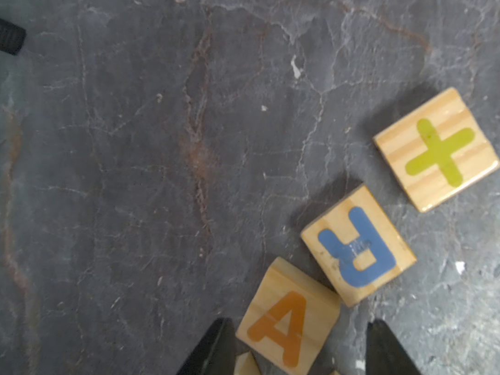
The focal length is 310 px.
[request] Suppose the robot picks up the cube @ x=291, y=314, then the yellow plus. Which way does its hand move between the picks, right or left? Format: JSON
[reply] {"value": "right"}
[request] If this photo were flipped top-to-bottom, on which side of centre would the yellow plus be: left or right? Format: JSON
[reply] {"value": "right"}
